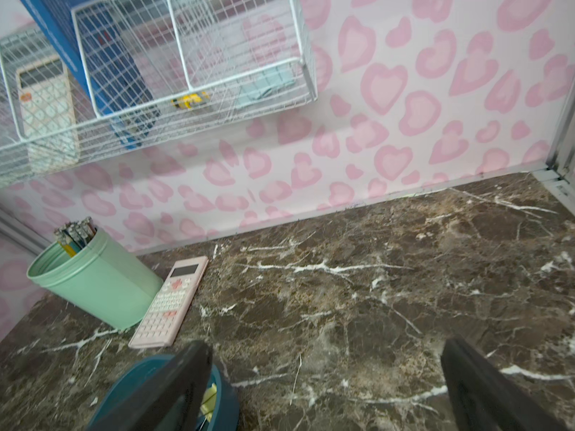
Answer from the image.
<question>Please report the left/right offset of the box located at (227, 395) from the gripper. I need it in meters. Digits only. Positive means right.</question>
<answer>-0.110</answer>
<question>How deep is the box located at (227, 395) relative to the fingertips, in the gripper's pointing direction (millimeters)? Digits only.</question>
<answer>98</answer>
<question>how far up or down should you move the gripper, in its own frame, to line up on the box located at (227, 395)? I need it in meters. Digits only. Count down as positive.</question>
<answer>0.206</answer>
